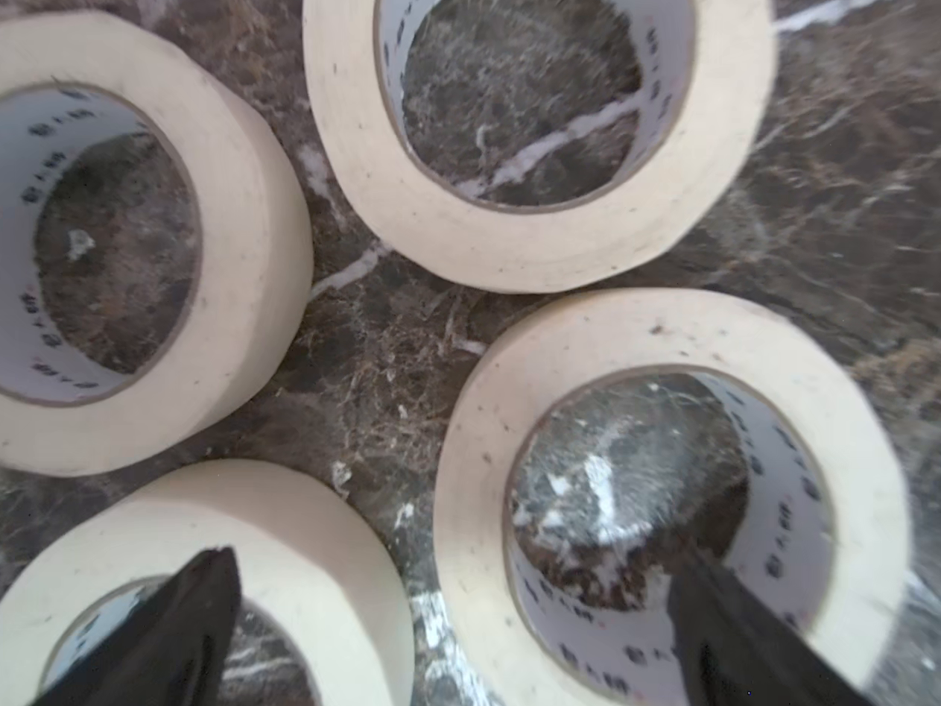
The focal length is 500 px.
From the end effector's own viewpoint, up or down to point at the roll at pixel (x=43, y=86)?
up

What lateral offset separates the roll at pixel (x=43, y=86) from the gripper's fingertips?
4.2 inches left

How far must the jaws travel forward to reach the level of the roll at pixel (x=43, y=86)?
3.0 inches

